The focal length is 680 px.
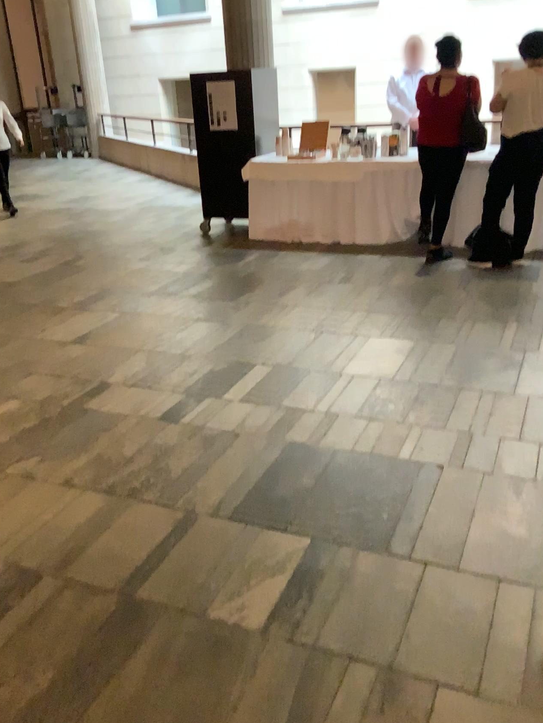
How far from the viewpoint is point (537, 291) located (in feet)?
15.7

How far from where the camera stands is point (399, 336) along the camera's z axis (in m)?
4.09

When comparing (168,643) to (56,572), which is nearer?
(168,643)

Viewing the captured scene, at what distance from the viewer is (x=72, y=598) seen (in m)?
2.12

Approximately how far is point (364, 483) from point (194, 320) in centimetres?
226

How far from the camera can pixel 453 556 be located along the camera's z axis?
2196 mm

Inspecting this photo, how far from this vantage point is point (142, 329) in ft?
14.5

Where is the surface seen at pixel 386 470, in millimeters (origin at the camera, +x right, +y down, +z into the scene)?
(457, 434, 2696)

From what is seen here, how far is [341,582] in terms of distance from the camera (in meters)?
2.11

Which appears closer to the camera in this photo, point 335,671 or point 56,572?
point 335,671

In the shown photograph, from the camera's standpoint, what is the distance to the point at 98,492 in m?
2.66

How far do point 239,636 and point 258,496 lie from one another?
0.71m

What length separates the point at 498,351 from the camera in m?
3.77

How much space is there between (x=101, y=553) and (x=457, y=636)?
1.18 meters

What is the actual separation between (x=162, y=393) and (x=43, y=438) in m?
0.65

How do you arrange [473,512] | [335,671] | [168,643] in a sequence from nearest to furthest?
[335,671] < [168,643] < [473,512]

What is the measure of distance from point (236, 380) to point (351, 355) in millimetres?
698

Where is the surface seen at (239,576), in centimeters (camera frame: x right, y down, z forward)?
(-10, 69, 217)

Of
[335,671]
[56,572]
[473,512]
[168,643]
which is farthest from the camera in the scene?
[473,512]

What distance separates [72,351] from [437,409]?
7.23ft

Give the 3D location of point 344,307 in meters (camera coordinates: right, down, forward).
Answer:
(0.50, -0.37, 4.68)

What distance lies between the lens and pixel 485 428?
2965 millimetres
